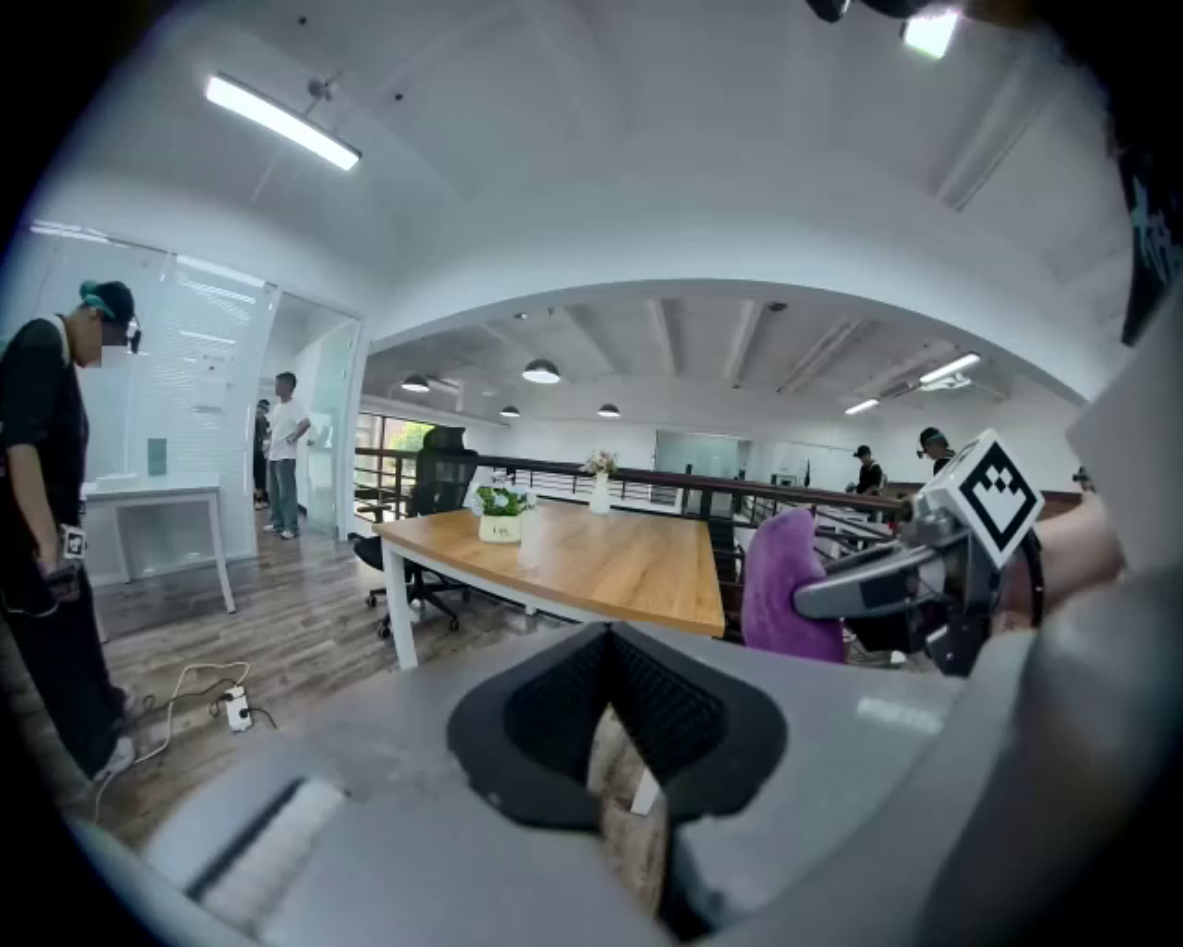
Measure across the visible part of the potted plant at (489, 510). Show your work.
Real span ≈ 15.1 cm
Opposite edges: (469, 504), (520, 521)
Span in pixels = √((520 − 469)² + (521 − 504)²) = 54 px
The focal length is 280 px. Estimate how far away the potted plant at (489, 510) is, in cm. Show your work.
Distance = focal length × real span ÷ span in pixels = 280 × 15.1 ÷ 54 = 78.3 cm
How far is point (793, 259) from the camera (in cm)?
117.0
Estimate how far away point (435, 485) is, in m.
1.664
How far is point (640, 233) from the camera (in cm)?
146.9
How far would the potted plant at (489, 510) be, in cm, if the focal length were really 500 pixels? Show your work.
Distance = focal length × real span ÷ span in pixels = 500 × 15.1 ÷ 54 = 139.8 cm
